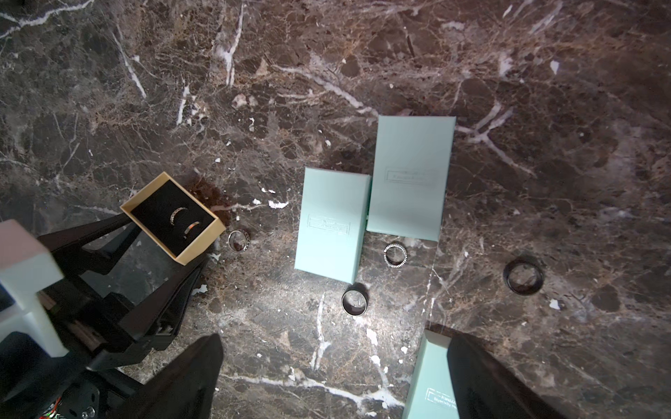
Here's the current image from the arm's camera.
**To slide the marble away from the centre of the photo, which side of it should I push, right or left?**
right

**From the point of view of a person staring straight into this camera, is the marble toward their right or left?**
right

